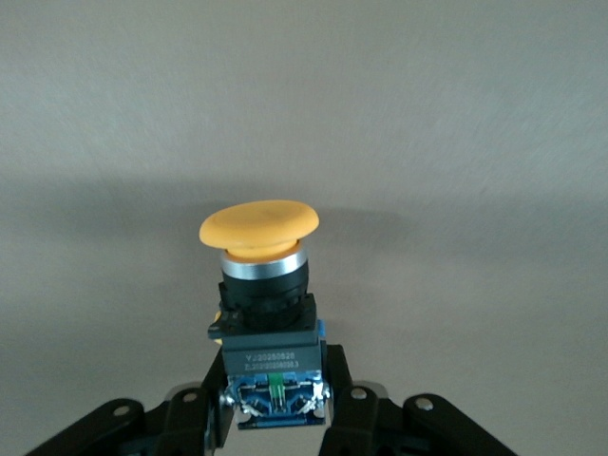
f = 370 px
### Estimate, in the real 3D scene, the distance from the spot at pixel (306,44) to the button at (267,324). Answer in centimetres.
About 13 cm.

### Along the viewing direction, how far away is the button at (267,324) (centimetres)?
About 13 cm.

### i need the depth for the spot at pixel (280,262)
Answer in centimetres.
About 12 cm.

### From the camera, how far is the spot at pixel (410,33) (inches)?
About 7 in.

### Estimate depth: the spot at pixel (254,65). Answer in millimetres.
About 177 mm.

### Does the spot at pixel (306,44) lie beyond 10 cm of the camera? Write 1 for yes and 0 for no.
1

